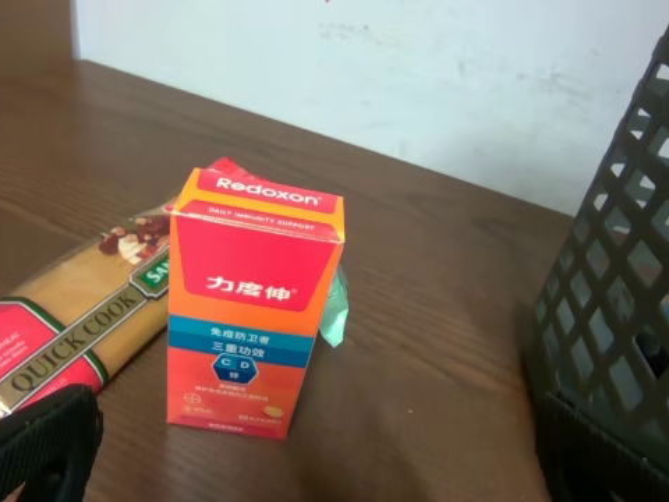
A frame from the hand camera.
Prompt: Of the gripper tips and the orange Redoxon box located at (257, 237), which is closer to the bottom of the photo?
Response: The gripper tips

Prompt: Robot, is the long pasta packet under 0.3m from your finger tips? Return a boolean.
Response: True

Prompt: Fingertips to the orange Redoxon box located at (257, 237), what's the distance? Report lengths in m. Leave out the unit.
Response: 0.094

